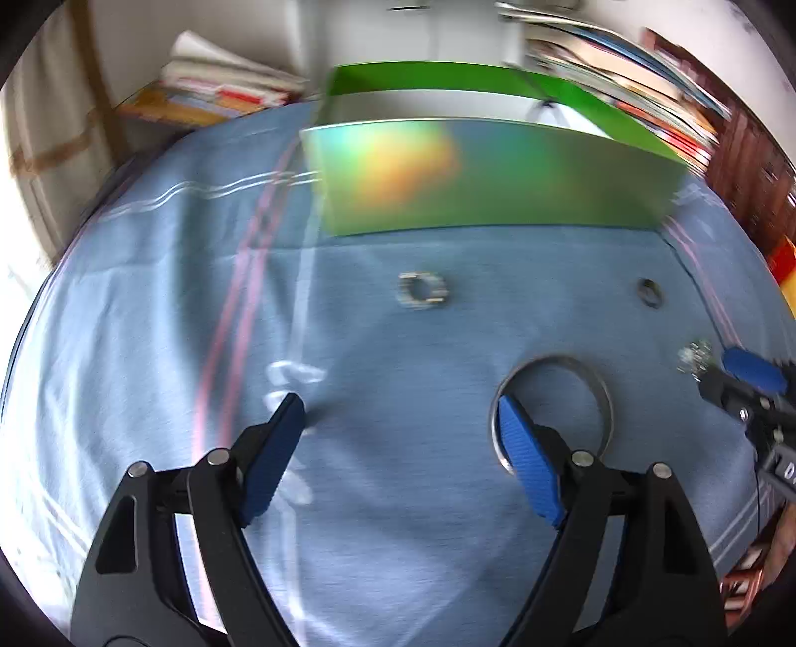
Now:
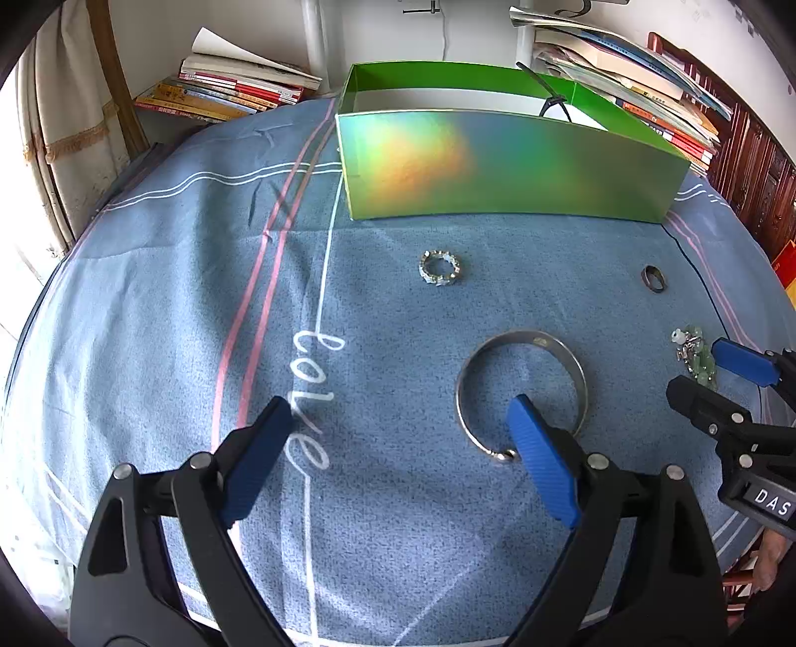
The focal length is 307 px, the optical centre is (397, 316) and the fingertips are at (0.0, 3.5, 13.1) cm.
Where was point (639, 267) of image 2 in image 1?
[634, 280]
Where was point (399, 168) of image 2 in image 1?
[381, 181]
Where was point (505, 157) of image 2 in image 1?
[494, 167]
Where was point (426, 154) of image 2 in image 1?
[410, 165]
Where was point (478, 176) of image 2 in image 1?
[466, 187]
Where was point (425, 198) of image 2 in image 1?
[408, 212]
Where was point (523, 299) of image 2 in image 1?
[512, 322]
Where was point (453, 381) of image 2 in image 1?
[436, 415]
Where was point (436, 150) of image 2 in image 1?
[421, 161]
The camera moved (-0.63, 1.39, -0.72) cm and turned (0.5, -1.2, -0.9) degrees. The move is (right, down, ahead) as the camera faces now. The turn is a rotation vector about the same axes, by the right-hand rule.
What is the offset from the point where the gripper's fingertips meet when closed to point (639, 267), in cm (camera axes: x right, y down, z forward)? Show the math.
In image 1: (634, 280)
Lens distortion: too large to triangulate
Estimated depth ≈ 16.3 cm
Right of the camera ≈ 17.0 cm
Down from the camera ≈ -3.4 cm
From the fingertips = (right, down, depth) - fingertips = (17.0, -3.4, 16.3) - (0.0, 3.5, 13.1) = (17.0, -6.9, 3.2) cm
Between the fingers? no
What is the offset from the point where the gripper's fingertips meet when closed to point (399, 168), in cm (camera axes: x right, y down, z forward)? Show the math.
In image 1: (381, 181)
Lens distortion: too large to triangulate
Estimated depth ≈ 15.7 cm
Right of the camera ≈ 0.1 cm
Down from the camera ≈ -8.2 cm
From the fingertips = (right, down, depth) - fingertips = (0.1, -8.2, 15.7) - (0.0, 3.5, 13.1) = (0.1, -11.7, 2.6) cm
Between the fingers? no
